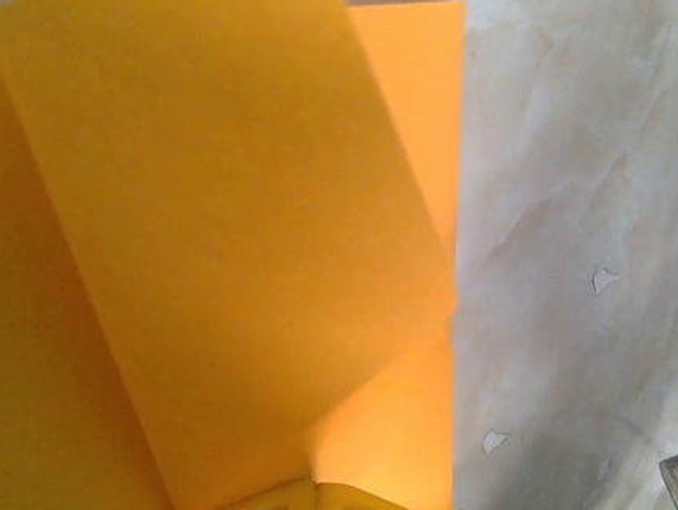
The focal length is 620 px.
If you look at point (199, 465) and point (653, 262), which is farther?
point (653, 262)

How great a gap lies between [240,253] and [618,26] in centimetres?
10.6

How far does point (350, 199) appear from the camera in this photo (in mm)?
77

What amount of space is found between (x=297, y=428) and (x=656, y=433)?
19.8 cm

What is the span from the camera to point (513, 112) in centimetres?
11.0

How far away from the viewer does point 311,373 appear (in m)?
0.079

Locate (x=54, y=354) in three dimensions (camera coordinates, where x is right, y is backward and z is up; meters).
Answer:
(-0.028, -0.060, -0.010)

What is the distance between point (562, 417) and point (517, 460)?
0.021 meters

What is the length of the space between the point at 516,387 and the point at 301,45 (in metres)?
0.096

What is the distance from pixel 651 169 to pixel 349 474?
11.9 centimetres

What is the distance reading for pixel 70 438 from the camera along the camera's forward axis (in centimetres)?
6.3

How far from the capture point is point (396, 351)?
90 mm

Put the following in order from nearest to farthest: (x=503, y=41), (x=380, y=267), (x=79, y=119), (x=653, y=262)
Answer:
(x=79, y=119)
(x=380, y=267)
(x=503, y=41)
(x=653, y=262)

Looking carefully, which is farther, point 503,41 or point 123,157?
point 503,41

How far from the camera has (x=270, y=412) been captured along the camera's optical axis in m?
0.077

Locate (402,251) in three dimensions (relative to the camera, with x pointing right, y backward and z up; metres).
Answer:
(0.009, -0.085, 0.000)

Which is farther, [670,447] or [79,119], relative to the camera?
[670,447]

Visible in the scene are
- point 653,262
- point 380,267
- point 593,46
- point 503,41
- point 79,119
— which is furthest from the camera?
point 653,262

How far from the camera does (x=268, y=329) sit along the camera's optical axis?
73 mm

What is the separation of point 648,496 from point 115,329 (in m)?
0.251

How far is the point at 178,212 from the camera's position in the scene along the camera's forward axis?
0.062 meters

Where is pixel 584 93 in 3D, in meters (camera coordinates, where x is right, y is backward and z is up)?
(0.049, -0.128, 0.032)

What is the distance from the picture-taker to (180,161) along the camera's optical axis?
61 mm
